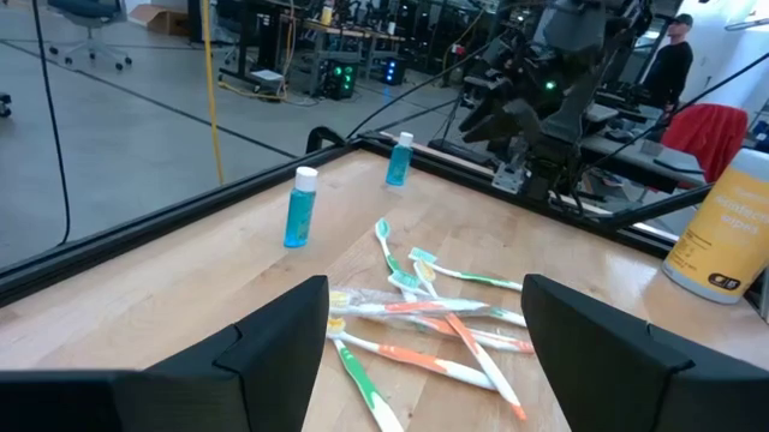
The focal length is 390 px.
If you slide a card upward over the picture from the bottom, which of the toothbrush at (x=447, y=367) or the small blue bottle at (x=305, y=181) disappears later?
the small blue bottle
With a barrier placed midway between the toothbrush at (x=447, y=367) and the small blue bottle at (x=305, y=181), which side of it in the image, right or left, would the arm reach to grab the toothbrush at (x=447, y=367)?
right
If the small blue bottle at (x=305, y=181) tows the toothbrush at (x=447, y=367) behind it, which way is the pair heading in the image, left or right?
left
